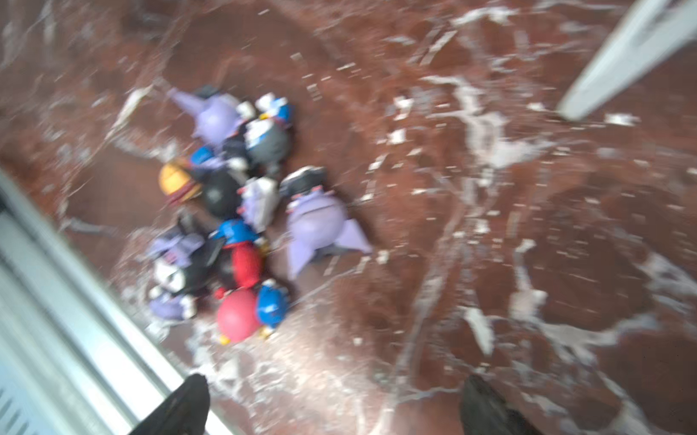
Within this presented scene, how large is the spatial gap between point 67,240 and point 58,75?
0.146 m

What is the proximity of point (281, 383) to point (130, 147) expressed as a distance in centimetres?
21.4

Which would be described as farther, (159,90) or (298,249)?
(159,90)

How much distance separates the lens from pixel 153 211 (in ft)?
0.725

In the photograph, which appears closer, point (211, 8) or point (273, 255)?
point (273, 255)

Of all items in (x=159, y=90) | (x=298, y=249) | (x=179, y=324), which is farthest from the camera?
(x=159, y=90)

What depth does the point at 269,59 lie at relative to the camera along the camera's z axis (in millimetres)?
232

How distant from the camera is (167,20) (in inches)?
9.72

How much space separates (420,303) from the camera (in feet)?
0.636

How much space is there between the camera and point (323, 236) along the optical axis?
17.7 centimetres

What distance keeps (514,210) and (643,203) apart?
76 millimetres

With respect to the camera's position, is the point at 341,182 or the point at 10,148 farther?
the point at 10,148

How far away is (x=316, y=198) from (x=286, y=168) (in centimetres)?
4.9

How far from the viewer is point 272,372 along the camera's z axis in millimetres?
194

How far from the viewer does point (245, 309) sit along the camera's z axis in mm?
181

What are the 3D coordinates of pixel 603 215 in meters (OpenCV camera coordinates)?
(0.161, -0.001, 0.194)

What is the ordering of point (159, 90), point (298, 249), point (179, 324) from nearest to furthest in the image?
point (298, 249) < point (179, 324) < point (159, 90)

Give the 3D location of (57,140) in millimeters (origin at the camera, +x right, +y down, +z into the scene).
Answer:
(-255, -63, 238)

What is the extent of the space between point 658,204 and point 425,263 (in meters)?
0.146

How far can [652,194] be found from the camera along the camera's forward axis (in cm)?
19.4

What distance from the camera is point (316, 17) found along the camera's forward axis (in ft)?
0.770

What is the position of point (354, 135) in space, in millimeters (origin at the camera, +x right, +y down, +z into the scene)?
(4, -56, 216)

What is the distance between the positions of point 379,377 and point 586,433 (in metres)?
0.122
